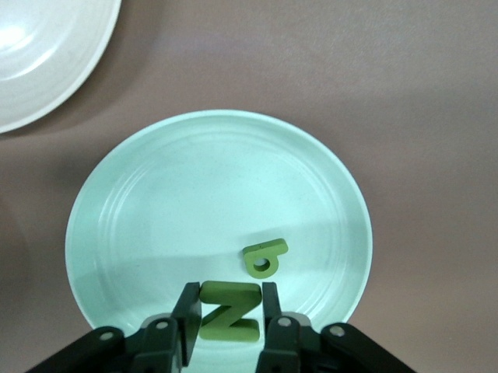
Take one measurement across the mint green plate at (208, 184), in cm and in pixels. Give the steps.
Real span ~ 18.9 cm
Edges: (68, 225), (368, 217)
Apparent span = sqrt((368 - 68)**2 + (225 - 217)**2) = 300 px
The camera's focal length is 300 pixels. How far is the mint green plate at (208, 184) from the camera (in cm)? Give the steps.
Distance = focal length * real span / apparent span = 300 * 18.9 / 300 = 18.9 cm
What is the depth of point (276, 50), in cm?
19.1
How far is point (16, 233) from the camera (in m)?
0.209
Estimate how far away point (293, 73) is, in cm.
19.6
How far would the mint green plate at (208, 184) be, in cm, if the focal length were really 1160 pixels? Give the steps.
Distance = focal length * real span / apparent span = 1160 * 18.9 / 300 = 73.1 cm
